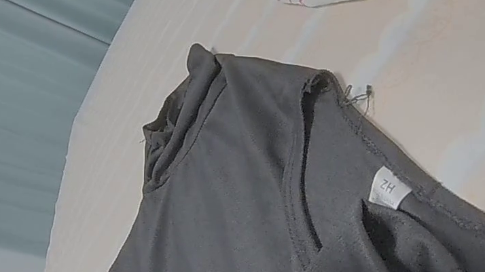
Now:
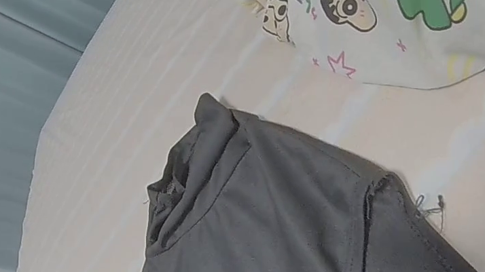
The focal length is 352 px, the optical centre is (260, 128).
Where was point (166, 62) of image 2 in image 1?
[172, 32]
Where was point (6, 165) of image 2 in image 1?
[43, 156]
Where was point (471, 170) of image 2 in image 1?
[398, 59]
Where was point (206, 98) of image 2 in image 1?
[195, 47]
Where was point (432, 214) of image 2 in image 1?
[359, 100]
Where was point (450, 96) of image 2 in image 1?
[383, 1]
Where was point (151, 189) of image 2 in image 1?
[146, 129]
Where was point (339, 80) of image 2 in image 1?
[298, 11]
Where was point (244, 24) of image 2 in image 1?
out of view
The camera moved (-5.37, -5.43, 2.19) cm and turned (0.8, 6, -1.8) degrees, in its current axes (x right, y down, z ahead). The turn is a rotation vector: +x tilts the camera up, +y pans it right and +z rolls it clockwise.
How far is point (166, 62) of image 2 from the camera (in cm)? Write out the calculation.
In image 1: (172, 32)
Lens distortion: small
Corrected for the turn = (172, 32) rotated by (-0.8, -6, 1.8) degrees = (135, 31)
Disparity in x = 135 - 166 = -31 px
Pixels from centre = 135 - 260 = -125 px
Depth = (focal length * move right - pixels from centre * move ahead) / disparity = (352 * (-5.37) - (-125) * 2.19) / (-31) = (-1890.24 - (-273.75)) / (-31) = -1616.49 / (-31) = 52.1 cm
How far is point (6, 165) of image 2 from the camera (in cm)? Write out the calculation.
In image 1: (43, 156)
Lens distortion: too large to triangulate
Depth by eye: about 163.4 cm
